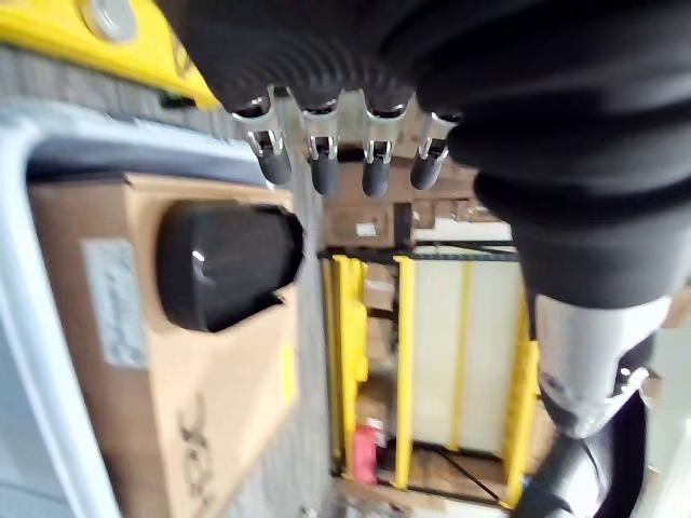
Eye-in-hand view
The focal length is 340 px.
* **distance from the surface at (16, 225) to the surface at (28, 310):** 0.071m
* **the surface at (16, 225) z-depth:** 0.253m
* **the surface at (120, 435) distance to camera:** 0.334m
* **estimated 3D distance, the surface at (69, 359) to the surface at (69, 196):** 0.144m
